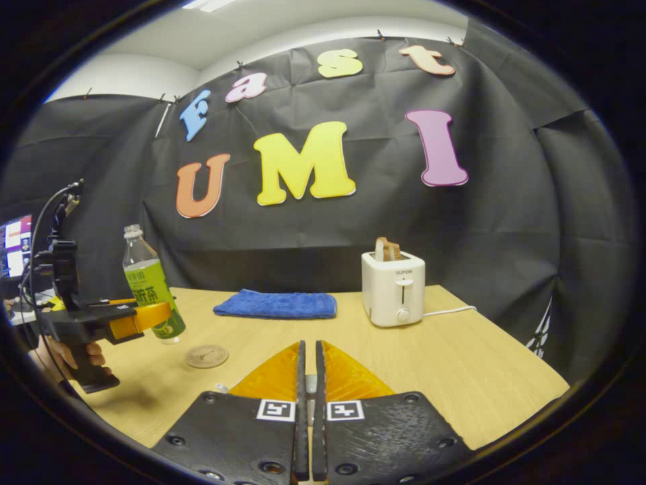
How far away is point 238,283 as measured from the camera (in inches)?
30.58

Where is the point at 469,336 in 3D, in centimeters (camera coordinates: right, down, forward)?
(30.0, 21.2, 32.3)

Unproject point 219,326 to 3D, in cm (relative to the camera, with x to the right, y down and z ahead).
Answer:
(-26.5, 24.3, 46.7)

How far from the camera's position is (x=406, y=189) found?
0.601 metres

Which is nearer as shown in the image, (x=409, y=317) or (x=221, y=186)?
(x=409, y=317)

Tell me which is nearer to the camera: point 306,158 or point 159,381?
point 159,381

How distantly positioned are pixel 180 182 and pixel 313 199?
27.23 inches

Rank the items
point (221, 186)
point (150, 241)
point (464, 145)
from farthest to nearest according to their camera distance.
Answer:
point (150, 241)
point (221, 186)
point (464, 145)

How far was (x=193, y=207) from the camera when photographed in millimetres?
813

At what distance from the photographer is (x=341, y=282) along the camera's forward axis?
2.301 feet

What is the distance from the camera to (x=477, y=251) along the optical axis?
22.09 inches

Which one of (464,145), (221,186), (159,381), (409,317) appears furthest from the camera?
(221,186)

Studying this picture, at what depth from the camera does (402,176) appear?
599mm

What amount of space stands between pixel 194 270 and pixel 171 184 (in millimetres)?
510

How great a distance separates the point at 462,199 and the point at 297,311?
24.05 inches

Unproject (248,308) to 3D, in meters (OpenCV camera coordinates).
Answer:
(-0.207, 0.209, 0.549)

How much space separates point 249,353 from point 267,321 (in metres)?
0.159

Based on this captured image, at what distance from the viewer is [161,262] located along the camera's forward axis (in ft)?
2.880

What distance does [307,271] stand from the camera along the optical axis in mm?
717

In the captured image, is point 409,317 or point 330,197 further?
point 330,197

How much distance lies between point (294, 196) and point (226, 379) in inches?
24.81

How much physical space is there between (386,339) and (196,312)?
0.541m

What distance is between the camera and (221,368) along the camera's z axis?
0.290 meters
